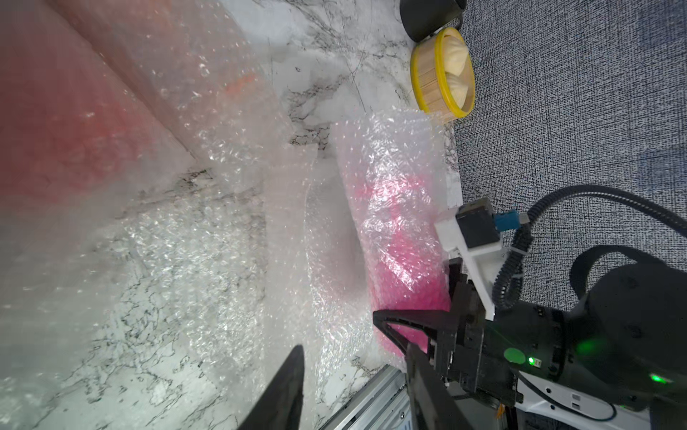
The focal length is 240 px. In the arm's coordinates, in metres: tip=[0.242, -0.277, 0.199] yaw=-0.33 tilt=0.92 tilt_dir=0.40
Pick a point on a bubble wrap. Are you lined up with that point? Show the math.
Bubble wrap: pixel (208, 261)
Spot straight below the gripper: (351, 355)
Offset right in the picture ≈ -0.007 m
Offset up in the picture ≈ 0.026 m
Picture right, in the arm's axes = (cos(yaw), sin(yaw)) = (cos(-0.33), sin(-0.33)) = (0.946, -0.324)
Picture up, in the arm's axes = (-sin(yaw), cos(yaw)) = (0.324, 0.946)
Move = offset right × picture right + offset up × picture up = -0.007 × (0.946, -0.324) + 0.026 × (0.324, 0.946) = (0.002, 0.027) m
New position = tip + move = (0.242, -0.277) + (0.002, 0.027) = (0.244, -0.250) m
Distance to move = √(0.002² + 0.027²) = 0.027 m
Lined up (within 0.02 m)? 0.027 ≥ 0.02, so no
